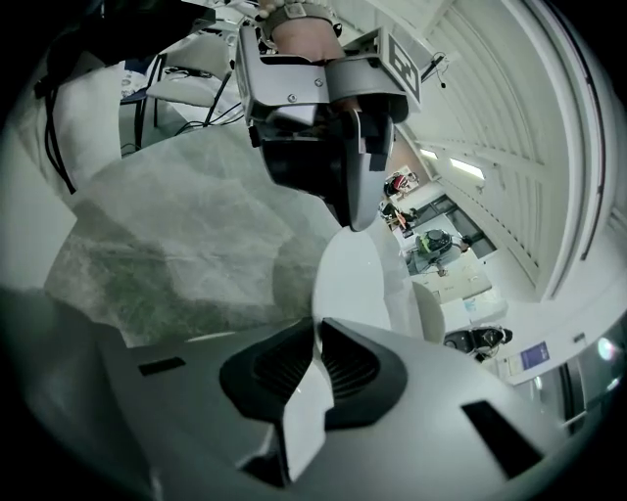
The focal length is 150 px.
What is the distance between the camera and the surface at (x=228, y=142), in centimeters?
16.9 centimeters

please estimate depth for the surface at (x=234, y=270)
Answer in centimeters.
11.1 centimeters

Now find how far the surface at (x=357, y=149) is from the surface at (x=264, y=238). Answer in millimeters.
117 millimeters

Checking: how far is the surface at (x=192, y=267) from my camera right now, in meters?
0.088 meters

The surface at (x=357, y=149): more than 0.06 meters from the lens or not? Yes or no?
Yes

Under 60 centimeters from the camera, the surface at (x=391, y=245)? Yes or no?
Yes

